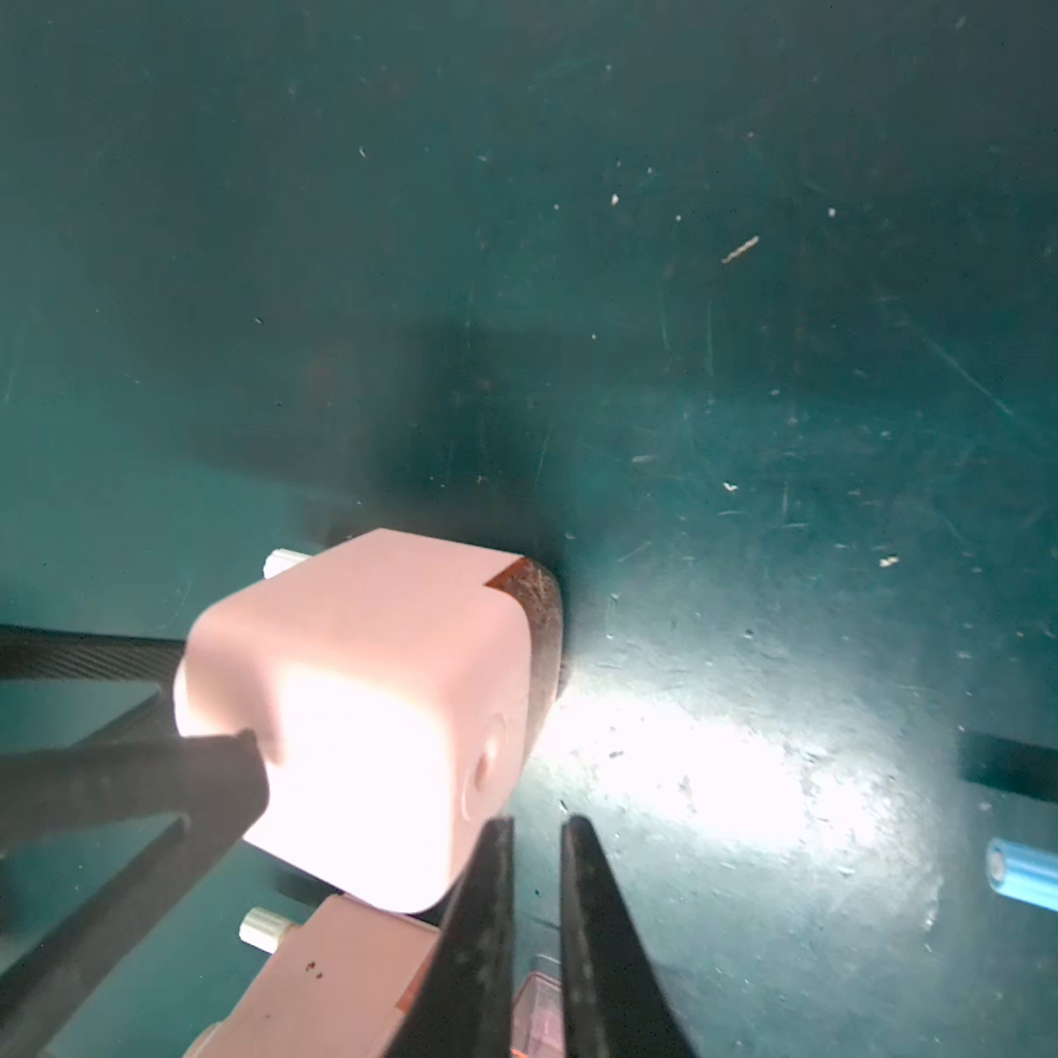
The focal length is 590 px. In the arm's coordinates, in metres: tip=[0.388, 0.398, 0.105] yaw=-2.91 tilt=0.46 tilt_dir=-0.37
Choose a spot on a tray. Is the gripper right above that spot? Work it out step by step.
Tray: pixel (534, 609)
Spot straight below the gripper: (629, 644)
Offset right in the picture ≈ -0.020 m
Offset up in the picture ≈ 0.015 m
Picture right, in the arm's axes = (cos(yaw), sin(yaw)) = (cos(-2.91), sin(-2.91)) = (-0.973, -0.230)
Picture up, in the arm's axes = (-sin(yaw), cos(yaw)) = (0.230, -0.973)
Move = offset right * picture right + offset up * picture up = -0.020 * (-0.973, -0.230) + 0.015 * (0.230, -0.973) = (0.023, -0.010) m
New position = tip + move = (0.388, 0.398) + (0.023, -0.010) = (0.411, 0.388) m
Distance to move = sqrt(0.023^2 + (-0.010)^2) = 0.025 m
Lined up (within 0.02 m)? 0.025 >= 0.02, so no
